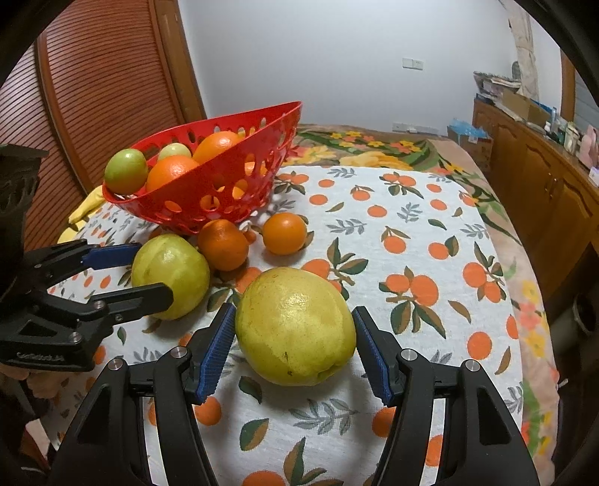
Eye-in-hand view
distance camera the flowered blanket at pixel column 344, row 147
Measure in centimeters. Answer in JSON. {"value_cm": 100.2}
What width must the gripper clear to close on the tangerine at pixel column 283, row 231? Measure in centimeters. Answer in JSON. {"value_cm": 3.6}
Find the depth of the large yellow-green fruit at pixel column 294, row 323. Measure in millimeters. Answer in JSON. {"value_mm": 90}
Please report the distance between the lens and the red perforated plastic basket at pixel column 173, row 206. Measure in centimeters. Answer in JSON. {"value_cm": 16.5}
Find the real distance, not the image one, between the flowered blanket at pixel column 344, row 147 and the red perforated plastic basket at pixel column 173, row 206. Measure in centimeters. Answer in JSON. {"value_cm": 100.5}
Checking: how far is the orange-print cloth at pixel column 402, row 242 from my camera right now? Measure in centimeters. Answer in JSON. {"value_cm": 18.9}
